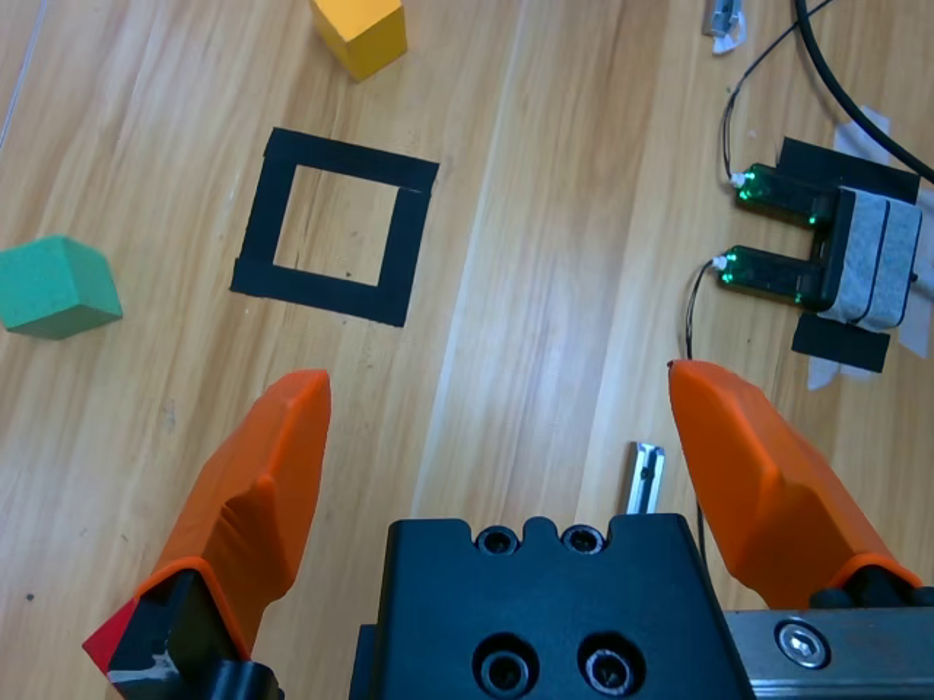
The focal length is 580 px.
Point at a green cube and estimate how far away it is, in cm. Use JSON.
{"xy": [56, 288], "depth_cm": 28.8}
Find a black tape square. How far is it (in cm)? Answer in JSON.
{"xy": [350, 156], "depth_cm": 34.2}
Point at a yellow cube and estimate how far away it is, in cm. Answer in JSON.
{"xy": [359, 29], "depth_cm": 30.9}
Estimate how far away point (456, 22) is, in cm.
35.2
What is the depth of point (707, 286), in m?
0.340
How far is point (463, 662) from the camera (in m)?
0.064
